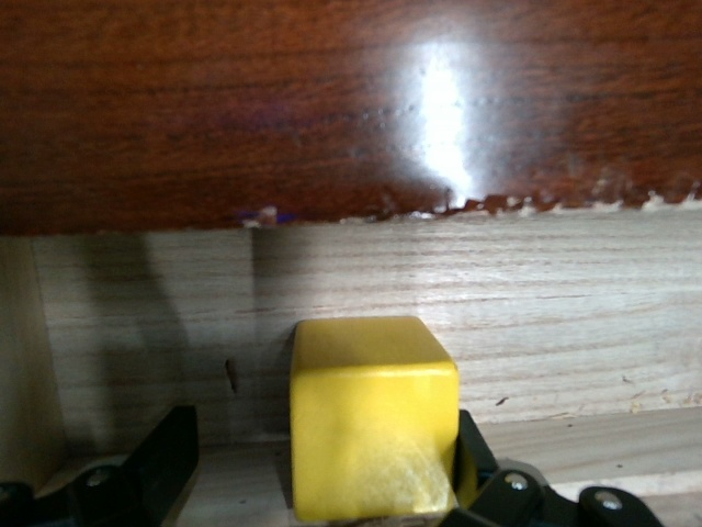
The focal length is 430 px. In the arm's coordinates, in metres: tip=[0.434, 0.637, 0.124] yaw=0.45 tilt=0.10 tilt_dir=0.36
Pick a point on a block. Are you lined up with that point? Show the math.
Block: pixel (373, 416)
Where the gripper would land: (325, 419)
Error right in the picture: about 0.013 m
Error up in the picture: about 0.020 m
Picture right, in the arm's axes = (cos(yaw), sin(yaw)) = (cos(0.45), sin(0.45)) = (0.900, 0.435)
Picture up, in the arm's axes = (-sin(yaw), cos(yaw)) = (-0.435, 0.900)
Move = error right * picture right + error up * picture up = 0.013 * (0.900, 0.435) + 0.020 * (-0.435, 0.900) = (0.003, 0.024) m
New position = tip + move = (0.434, 0.637) + (0.003, 0.024) = (0.437, 0.661) m
Distance to move = sqrt(0.003^2 + 0.024^2) = 0.024 m
Lined up (within 0.02 m)? 0.024 >= 0.02, so no
